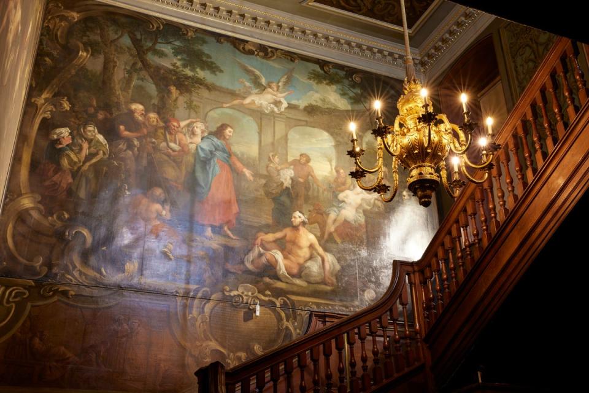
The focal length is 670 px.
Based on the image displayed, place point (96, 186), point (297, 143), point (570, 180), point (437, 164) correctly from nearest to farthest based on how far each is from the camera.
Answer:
point (570, 180) < point (437, 164) < point (96, 186) < point (297, 143)

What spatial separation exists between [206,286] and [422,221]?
10.8 ft

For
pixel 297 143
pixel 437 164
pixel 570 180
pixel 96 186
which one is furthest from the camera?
pixel 297 143

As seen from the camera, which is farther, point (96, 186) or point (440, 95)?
point (440, 95)

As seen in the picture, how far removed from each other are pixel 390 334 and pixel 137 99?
166 inches

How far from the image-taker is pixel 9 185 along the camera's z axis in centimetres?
696

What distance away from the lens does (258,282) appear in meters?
7.64

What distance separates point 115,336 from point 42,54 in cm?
352

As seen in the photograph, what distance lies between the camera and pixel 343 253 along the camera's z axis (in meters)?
8.28

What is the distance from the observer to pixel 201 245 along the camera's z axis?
757 centimetres

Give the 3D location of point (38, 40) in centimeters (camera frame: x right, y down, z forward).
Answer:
(-301, -183, 781)

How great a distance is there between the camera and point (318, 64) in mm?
9742

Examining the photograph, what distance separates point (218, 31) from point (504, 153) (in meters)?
4.94

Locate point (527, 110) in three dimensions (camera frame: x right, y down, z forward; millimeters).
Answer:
(1925, -711, 5484)

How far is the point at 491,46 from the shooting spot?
9312 mm

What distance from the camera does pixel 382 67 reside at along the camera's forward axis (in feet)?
33.4

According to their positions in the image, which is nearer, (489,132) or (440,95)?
(489,132)

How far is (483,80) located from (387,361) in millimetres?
5629

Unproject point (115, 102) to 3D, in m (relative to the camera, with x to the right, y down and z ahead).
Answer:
(-2.17, -1.14, 8.04)

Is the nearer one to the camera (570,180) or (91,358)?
(570,180)

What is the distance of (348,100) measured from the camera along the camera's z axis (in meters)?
9.59

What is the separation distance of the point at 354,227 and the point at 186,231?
2221mm

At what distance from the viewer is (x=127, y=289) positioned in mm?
7012
